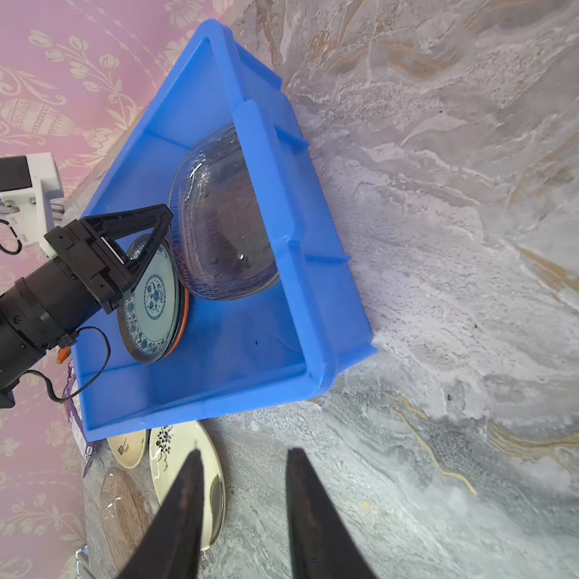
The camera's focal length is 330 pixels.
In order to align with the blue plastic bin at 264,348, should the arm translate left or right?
Right

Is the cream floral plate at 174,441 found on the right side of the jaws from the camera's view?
No

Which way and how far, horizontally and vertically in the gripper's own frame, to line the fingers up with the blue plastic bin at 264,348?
2.4 cm to the right, then 10.6 cm down

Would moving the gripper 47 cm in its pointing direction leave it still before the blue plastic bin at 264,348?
No

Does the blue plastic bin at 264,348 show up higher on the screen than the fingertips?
Yes

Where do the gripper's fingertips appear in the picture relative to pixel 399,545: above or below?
Above

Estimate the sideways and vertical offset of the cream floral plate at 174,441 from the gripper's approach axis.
8.6 cm to the left, then 28.1 cm down

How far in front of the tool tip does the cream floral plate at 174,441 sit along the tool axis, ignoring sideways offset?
23.4 cm

